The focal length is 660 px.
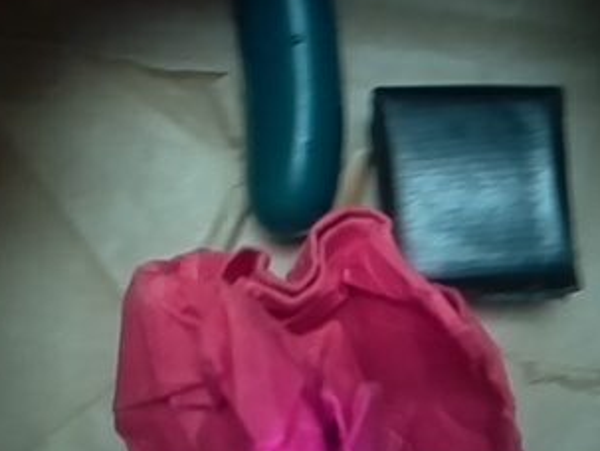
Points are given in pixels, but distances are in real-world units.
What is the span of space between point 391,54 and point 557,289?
2.79 inches

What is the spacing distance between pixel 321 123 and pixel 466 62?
0.148 ft

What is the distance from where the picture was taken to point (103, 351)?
0.161 meters

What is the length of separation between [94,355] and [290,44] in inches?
3.49

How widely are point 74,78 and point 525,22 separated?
0.116m

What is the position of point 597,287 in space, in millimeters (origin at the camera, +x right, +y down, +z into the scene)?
(74, 15, 162)

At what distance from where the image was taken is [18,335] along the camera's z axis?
163 millimetres

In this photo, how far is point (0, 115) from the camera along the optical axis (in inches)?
6.80

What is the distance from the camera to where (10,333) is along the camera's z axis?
0.534 feet

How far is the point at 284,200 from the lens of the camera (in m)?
0.148

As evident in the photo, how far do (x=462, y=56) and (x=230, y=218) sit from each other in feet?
0.232

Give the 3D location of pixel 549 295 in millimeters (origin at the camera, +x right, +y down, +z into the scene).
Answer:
(55, 15, 143)

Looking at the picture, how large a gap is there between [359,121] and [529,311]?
0.064m

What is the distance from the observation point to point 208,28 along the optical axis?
17.0 cm

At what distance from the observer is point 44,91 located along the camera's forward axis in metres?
0.173

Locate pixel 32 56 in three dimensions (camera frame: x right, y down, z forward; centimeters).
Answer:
(-7.0, -4.5, 17.4)

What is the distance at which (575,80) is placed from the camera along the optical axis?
16.6cm

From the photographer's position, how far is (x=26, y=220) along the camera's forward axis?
168 millimetres
